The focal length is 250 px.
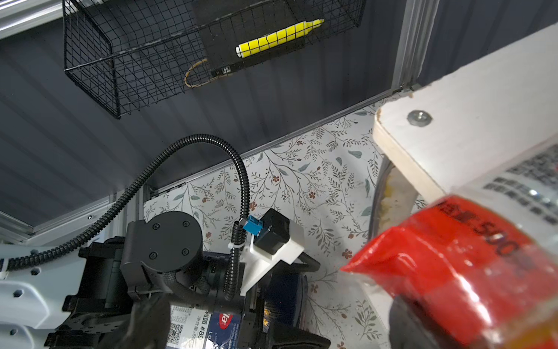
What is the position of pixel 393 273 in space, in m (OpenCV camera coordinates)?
(0.039, 0.031, 0.087)

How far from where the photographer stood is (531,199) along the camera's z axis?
74mm

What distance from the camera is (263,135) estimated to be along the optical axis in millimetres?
664

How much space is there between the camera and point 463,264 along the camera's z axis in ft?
0.227

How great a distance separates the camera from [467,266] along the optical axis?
0.069 meters

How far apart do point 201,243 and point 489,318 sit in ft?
0.722

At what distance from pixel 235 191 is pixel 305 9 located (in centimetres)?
35.9

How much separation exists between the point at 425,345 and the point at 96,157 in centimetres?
65.6

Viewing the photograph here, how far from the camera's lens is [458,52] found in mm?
513

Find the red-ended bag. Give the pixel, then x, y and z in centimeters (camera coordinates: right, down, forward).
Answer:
[480,276], at (5.3, 2.5, 6.7)

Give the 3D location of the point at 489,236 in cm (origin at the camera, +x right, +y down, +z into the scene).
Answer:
(5.8, 1.6, 7.0)

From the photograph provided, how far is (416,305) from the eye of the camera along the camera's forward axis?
8.3 cm

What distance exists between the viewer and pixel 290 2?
1.186ft

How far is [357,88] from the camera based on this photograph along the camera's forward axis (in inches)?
25.72

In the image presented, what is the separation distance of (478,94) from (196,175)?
61.2 cm

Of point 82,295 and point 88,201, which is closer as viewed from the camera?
point 82,295

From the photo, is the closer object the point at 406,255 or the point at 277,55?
the point at 406,255

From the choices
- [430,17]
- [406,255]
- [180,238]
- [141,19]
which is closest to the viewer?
[406,255]
